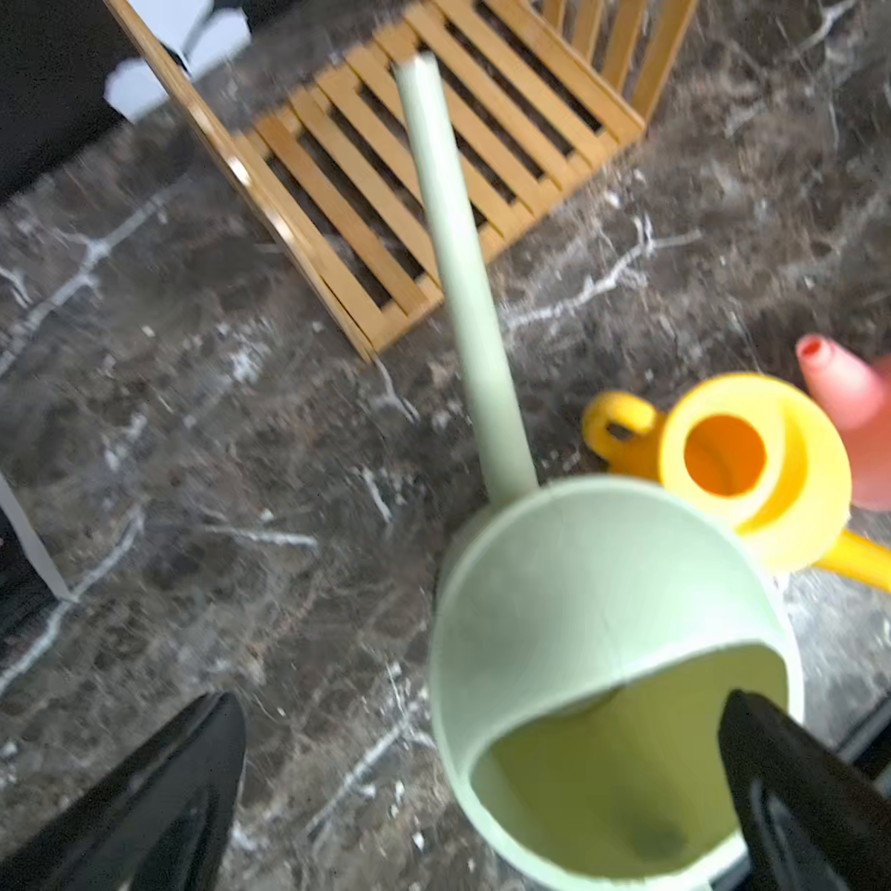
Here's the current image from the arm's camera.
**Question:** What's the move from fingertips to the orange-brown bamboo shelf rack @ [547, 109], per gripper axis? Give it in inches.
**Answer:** 2 inches to the right, 5 inches up and 16 inches forward from the fingertips.

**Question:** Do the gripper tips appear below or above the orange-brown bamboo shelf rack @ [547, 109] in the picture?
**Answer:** In the picture, the gripper tips are below the orange-brown bamboo shelf rack @ [547, 109].

